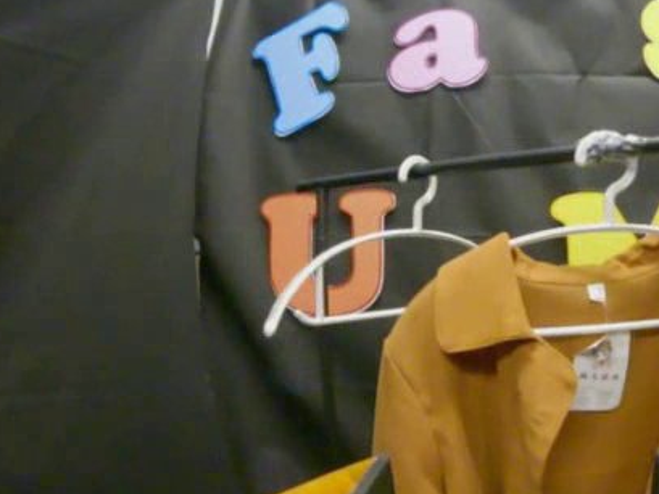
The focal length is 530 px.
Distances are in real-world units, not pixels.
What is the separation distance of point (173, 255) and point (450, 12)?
839mm

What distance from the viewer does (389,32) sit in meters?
1.059

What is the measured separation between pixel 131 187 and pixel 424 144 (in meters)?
0.629

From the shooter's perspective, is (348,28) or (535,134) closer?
(535,134)

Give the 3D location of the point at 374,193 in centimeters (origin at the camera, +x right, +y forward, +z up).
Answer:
(8.5, 99.8, 11.5)

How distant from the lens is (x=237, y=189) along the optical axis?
1.164 meters

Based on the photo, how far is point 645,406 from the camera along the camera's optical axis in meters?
0.355

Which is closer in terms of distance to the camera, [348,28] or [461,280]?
[461,280]

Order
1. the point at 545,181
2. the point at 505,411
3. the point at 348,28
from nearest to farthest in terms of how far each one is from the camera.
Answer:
the point at 505,411, the point at 545,181, the point at 348,28

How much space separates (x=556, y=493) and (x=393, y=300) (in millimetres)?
644

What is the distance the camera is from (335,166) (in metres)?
1.079

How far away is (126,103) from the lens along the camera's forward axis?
103.9cm

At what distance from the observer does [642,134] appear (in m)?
0.814

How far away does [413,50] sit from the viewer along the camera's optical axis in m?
1.028

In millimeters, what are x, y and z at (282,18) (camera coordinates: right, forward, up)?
(-163, 1171, 615)

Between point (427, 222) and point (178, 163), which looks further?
point (178, 163)

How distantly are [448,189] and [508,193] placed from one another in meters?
0.116

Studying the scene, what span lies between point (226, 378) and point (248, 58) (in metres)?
0.847

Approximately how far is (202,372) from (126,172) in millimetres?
505

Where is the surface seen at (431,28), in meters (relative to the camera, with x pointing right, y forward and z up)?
(0.182, 1.020, 0.533)

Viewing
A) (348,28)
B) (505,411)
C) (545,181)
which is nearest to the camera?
(505,411)

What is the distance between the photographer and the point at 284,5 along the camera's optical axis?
3.860 feet

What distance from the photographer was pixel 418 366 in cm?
37.4
